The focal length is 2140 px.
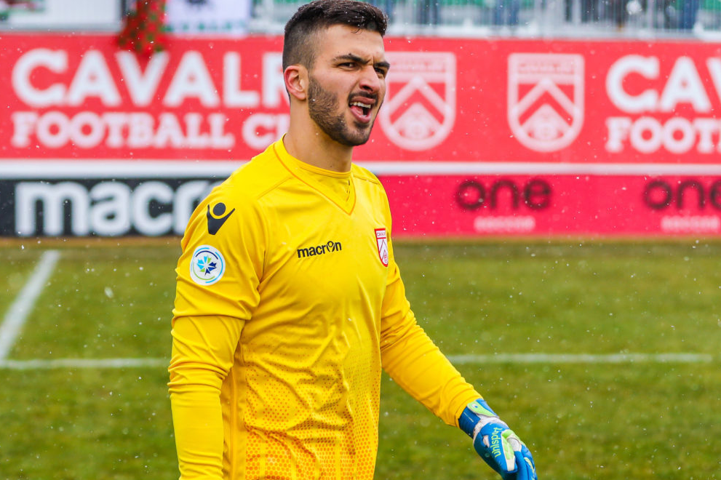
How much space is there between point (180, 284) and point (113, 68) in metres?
12.9

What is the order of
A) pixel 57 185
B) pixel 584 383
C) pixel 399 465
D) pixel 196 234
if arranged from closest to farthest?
pixel 196 234 → pixel 399 465 → pixel 584 383 → pixel 57 185

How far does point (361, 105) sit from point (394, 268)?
2.75 feet

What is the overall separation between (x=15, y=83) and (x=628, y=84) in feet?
16.8

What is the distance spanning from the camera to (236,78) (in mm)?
17639

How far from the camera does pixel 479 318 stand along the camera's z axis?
19471mm

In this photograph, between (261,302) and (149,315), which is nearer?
(261,302)

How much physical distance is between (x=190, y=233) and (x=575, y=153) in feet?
44.2

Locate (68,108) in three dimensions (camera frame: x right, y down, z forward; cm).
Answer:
(-241, -109, 1759)

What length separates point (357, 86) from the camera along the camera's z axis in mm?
5059

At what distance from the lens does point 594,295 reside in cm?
2176

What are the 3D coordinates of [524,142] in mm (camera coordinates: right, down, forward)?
(1390, -831, 18175)

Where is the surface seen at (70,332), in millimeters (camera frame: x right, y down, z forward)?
(-2472, 784, 18213)

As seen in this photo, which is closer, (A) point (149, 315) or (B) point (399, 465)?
(B) point (399, 465)

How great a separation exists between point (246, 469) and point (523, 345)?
12.6 meters

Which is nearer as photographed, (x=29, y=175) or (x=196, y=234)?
(x=196, y=234)

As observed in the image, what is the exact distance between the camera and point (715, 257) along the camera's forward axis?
1080 inches

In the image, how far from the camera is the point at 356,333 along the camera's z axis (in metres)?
5.30

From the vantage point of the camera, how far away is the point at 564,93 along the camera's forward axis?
1794cm

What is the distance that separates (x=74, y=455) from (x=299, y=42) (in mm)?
7288

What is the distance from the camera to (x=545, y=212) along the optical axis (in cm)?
1869

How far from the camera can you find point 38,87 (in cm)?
1749

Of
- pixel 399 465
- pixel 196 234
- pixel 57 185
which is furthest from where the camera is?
pixel 57 185
